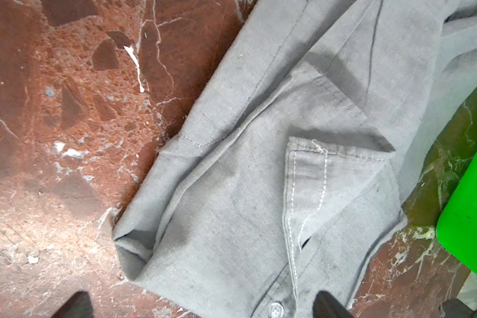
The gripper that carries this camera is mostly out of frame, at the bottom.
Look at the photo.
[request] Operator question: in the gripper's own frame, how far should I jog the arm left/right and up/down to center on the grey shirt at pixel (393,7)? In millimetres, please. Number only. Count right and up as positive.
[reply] (+144, +81)
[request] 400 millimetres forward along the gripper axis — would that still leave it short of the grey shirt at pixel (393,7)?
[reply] No
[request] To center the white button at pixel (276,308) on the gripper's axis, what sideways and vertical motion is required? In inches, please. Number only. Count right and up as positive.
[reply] (+2.3, -4.5)
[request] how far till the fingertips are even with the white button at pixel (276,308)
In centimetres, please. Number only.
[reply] 8.2
